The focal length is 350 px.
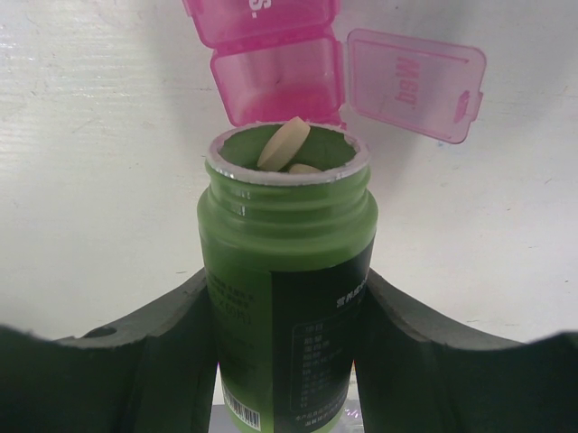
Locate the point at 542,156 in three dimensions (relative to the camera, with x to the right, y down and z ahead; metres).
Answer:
(0.121, -0.031, 0.167)

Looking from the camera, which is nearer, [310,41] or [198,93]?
[310,41]

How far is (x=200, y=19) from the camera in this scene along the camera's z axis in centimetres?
9.7

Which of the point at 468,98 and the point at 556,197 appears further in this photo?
the point at 556,197

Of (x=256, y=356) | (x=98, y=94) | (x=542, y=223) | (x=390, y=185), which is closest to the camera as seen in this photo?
(x=256, y=356)

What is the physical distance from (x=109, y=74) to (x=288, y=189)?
0.098 metres

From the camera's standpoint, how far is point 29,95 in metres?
0.134

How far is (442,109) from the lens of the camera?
9.3 cm

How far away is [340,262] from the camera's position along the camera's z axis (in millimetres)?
86

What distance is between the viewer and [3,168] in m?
0.161

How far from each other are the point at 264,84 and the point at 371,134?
5.9 cm

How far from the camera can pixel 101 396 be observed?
0.050 m

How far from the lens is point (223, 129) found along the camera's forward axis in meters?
0.150

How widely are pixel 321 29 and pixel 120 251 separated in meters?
0.177

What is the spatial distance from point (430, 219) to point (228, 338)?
14.4 centimetres

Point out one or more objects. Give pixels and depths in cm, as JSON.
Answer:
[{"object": "containers", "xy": [275, 77], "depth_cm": 11.5}, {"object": "green pill bottle", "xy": [271, 244], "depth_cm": 8.1}]

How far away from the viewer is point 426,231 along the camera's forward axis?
21.0 cm

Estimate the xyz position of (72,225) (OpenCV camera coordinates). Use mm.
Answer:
(-121, 2, 194)
